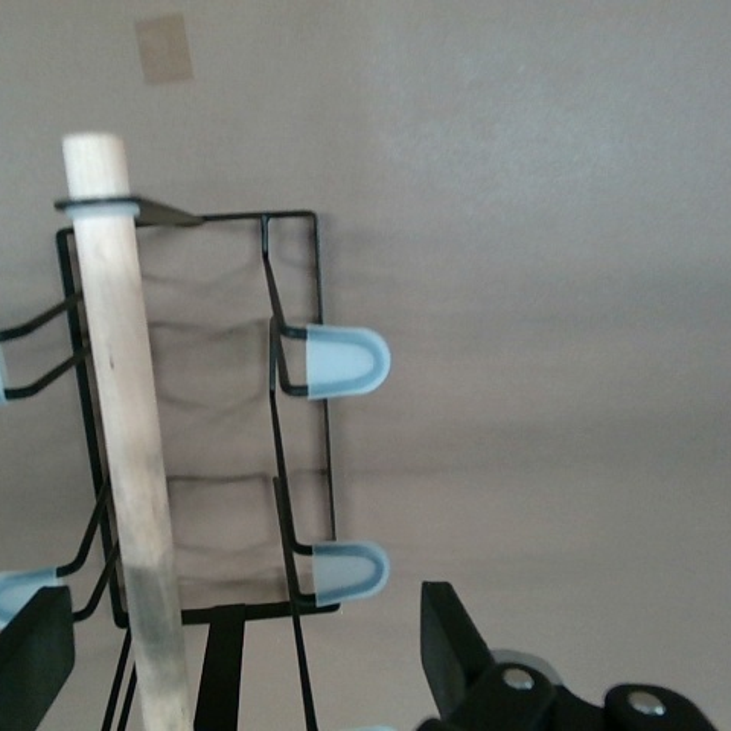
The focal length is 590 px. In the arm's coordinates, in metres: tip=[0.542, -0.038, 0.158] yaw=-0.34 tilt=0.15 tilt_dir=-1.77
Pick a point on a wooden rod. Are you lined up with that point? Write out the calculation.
Wooden rod: pixel (96, 174)
Spot straight below the gripper: (260, 415)
Error right in the picture ≈ -0.030 m
Error up in the picture ≈ 0.112 m
Picture right, in the arm's axes = (cos(yaw), sin(yaw)) = (cos(-0.34), sin(-0.34)) = (0.943, -0.333)
Picture up, in the arm's axes = (-sin(yaw), cos(yaw)) = (0.333, 0.943)
Move = error right × picture right + error up × picture up = -0.030 × (0.943, -0.333) + 0.112 × (0.333, 0.943) = (0.009, 0.116) m
Target = tip + move = (0.542, -0.038) + (0.009, 0.116) = (0.551, 0.078) m
Distance to move = √(0.009² + 0.116²) = 0.116 m
Lined up (within 0.02 m)? 0.116 ≥ 0.02, so no
